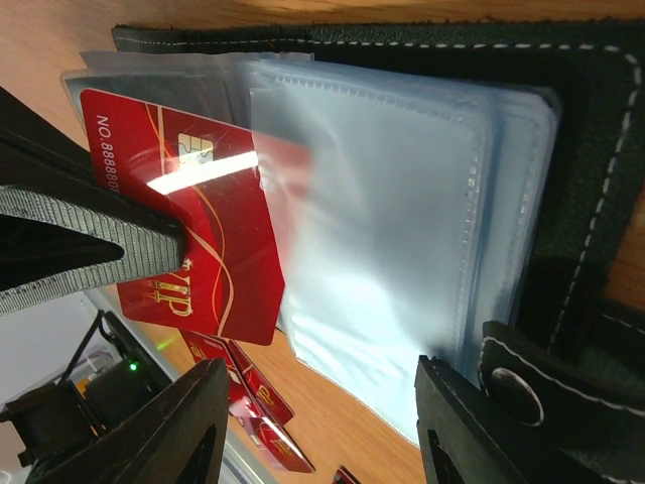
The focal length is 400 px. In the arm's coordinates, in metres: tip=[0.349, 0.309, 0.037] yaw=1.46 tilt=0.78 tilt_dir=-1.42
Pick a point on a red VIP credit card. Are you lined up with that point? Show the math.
Red VIP credit card: at (186, 165)
Where the gripper would land, going straight down: (368, 337)
Offset right in the image ≈ -0.047 m
Offset up in the image ≈ 0.040 m
Image right, in the arm's axes = (cos(yaw), sin(yaw)) = (cos(1.46), sin(1.46)) = (0.111, 0.994)
Image up, in the arm's axes = (-sin(yaw), cos(yaw)) = (-0.994, 0.111)
Move = offset right * image right + offset up * image up = -0.047 * (0.111, 0.994) + 0.040 * (-0.994, 0.111) = (-0.045, -0.042) m
Goal = tip + move = (0.349, 0.309) + (-0.045, -0.042) = (0.304, 0.267) m
Length of the move = sqrt((-0.045)^2 + (-0.042)^2) = 0.062 m
Lined up (within 0.02 m)? 0.062 >= 0.02, so no
